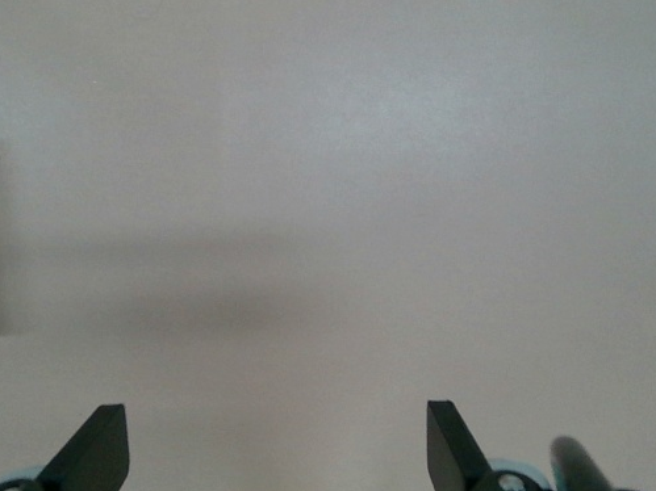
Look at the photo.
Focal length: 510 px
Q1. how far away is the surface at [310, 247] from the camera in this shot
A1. 63.8 cm, roughly.

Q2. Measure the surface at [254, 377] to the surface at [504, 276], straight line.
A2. 34.4 cm

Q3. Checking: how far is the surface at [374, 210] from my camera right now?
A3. Estimated at 63.2 cm.

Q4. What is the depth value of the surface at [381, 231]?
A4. 63.6 cm from the camera.

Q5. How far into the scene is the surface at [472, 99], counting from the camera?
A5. I'd estimate 61.2 cm.

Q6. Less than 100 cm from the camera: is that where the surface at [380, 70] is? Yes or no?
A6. yes

